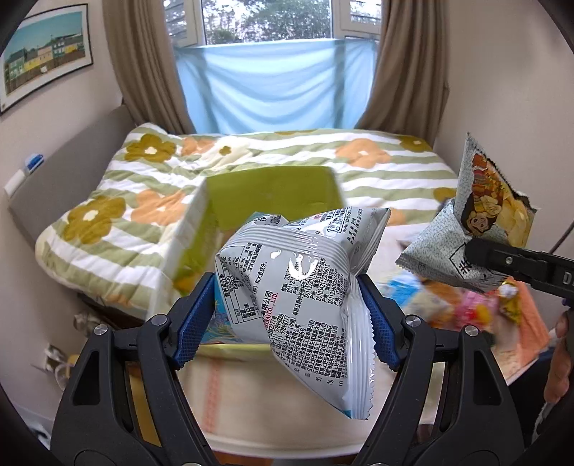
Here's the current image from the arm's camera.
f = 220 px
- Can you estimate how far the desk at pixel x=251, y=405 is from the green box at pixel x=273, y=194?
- Around 36.9 centimeters, point to point.
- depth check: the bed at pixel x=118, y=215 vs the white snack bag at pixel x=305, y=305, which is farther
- It would be the bed.
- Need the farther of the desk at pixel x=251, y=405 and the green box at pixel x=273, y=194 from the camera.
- The green box is further away.
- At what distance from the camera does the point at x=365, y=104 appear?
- Maybe 126.4 centimeters.
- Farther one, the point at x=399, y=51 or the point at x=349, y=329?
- The point at x=399, y=51 sits farther back.
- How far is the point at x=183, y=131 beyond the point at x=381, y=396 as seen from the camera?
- The point at x=183, y=131 sits 100.0 centimeters further back.
